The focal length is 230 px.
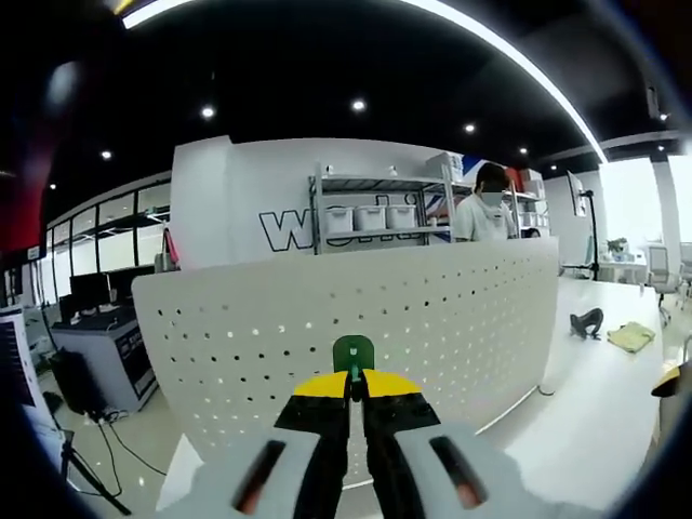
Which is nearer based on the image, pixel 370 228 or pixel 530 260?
pixel 530 260

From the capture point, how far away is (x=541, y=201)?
333.9cm

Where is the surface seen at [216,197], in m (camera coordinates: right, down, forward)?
(-1.418, -0.709, 2.046)

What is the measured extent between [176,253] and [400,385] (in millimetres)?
2505

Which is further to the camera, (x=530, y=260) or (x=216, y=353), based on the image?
(x=530, y=260)

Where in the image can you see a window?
(626, 212)

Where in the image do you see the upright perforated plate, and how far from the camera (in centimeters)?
(433, 314), 24.7 centimeters

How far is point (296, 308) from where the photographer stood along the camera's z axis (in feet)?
0.68

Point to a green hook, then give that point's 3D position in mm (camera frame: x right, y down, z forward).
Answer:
(353,353), at (1, 52, 128)

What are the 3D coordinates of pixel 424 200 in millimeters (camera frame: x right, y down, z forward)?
(1015, -883, 2965)

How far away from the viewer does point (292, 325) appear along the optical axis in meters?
0.20

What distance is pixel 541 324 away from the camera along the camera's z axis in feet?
1.10

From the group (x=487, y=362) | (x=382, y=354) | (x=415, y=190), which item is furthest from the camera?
(x=415, y=190)

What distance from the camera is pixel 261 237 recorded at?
8.040 ft

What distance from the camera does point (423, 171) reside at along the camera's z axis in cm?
301.5

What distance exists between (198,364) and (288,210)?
8.262ft

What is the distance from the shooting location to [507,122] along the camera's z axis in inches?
99.29

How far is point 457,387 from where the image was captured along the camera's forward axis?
0.27 m

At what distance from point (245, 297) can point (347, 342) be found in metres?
0.11

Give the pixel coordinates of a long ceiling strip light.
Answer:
(508, 54)

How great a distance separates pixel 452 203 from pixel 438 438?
2.69 metres
